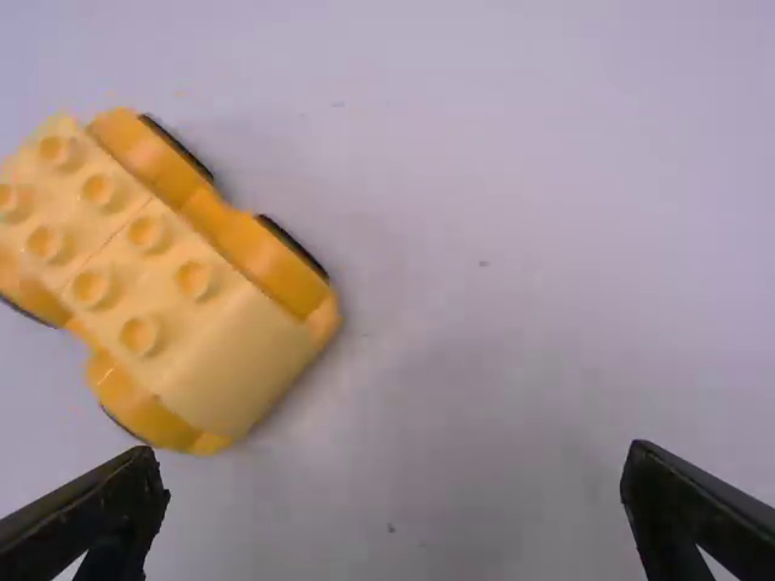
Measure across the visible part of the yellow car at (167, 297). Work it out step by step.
Actual size ~ 8.8 cm
Edges: (8, 157), (280, 397)
Apparent size = sqrt((280 - 8)**2 + (397 - 157)**2) = 363 px
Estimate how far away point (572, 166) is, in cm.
14.4
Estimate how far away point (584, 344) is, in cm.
13.2
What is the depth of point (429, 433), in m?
0.13
